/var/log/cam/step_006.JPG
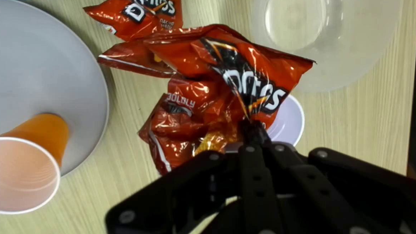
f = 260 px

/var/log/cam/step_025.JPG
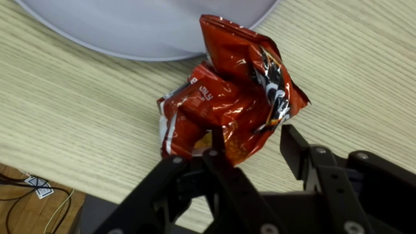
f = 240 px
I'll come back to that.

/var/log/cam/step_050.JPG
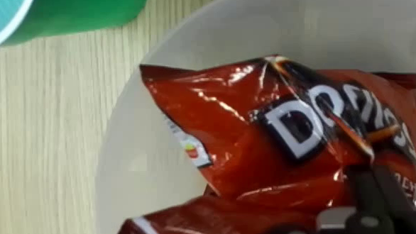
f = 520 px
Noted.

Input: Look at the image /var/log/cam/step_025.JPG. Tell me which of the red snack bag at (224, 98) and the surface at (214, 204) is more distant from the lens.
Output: the red snack bag at (224, 98)
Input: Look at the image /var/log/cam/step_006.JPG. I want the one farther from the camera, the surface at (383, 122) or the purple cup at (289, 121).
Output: the surface at (383, 122)
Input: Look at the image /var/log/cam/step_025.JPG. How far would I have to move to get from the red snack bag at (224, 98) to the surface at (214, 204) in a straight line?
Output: approx. 6.9 cm
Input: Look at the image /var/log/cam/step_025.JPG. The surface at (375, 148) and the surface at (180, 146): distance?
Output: approx. 22.2 cm
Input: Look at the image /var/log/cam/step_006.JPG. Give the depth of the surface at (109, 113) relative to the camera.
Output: approx. 39.6 cm
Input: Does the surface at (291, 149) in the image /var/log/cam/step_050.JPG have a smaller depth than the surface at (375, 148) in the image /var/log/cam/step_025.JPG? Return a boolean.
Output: true
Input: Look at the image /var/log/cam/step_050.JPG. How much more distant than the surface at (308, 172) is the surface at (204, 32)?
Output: approx. 8.3 cm
